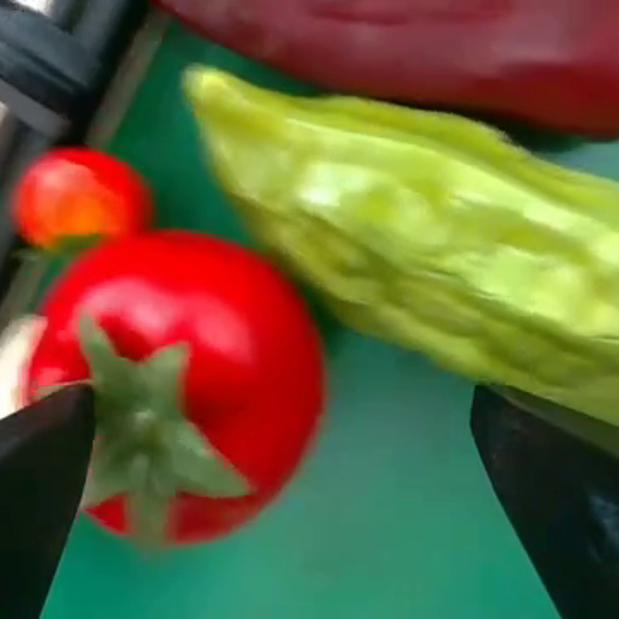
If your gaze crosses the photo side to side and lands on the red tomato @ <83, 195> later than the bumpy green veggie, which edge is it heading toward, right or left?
left

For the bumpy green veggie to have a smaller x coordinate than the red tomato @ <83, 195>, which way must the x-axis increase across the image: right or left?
left

